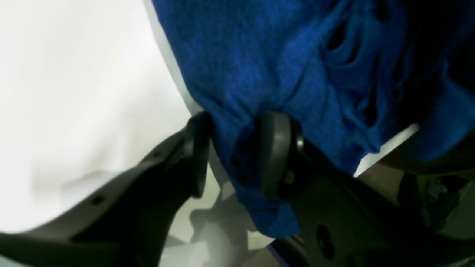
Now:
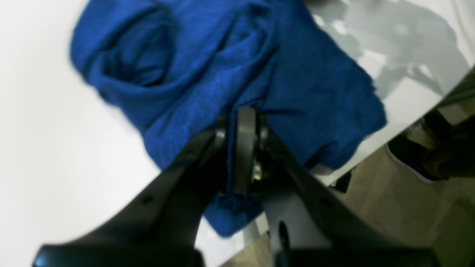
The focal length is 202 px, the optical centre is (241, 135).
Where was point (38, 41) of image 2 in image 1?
out of view
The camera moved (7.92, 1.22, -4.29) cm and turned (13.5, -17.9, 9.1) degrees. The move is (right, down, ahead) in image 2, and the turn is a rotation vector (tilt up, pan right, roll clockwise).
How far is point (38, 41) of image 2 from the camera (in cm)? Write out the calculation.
Match in image 1: out of view, so can't triangulate
Depth by eye ~ 16.4 cm
